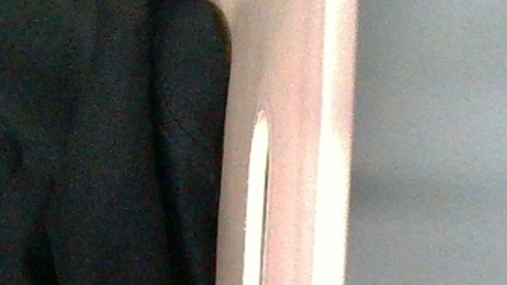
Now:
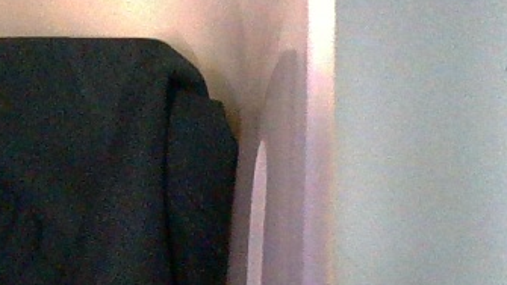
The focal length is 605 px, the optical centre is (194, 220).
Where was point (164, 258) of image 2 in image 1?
moved
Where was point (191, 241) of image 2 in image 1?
moved
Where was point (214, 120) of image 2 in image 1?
moved
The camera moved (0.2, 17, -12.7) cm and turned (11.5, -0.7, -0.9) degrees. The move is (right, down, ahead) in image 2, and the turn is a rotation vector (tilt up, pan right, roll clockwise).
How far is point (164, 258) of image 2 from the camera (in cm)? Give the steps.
Same point in image 1: it moved, so can't triangulate
Estimated depth ≈ 17.6 cm
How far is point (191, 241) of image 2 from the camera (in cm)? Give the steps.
Same point in image 1: it moved, so can't triangulate
Estimated depth ≈ 18.4 cm
